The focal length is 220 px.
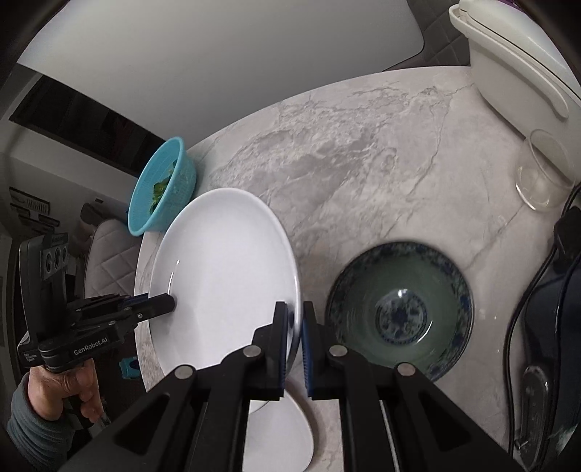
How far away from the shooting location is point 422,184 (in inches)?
9.43

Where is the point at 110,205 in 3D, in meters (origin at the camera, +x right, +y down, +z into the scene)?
(-1.694, -0.437, 1.552)

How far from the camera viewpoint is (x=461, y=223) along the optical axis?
0.207 meters

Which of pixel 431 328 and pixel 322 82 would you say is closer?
pixel 431 328

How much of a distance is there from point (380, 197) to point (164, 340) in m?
0.295

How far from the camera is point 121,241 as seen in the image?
0.693m

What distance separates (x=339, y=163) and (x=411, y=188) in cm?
11.3

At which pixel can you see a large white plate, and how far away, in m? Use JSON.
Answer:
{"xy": [225, 275], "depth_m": 0.165}

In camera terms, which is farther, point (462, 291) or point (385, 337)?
point (385, 337)

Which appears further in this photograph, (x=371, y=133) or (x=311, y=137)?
(x=311, y=137)

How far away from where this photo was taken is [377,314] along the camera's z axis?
0.230m

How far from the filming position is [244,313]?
15.1 cm

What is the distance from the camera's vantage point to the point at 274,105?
414 millimetres

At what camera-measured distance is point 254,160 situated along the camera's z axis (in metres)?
0.396

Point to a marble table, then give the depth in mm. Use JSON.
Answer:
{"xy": [363, 163], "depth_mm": 286}

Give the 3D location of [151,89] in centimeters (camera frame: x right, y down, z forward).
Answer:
(-60.5, -70.5, 62.9)

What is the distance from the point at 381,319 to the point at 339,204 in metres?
0.157

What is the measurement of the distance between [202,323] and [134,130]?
400.7cm

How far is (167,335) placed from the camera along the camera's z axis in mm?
179

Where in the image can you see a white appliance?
[515, 58]
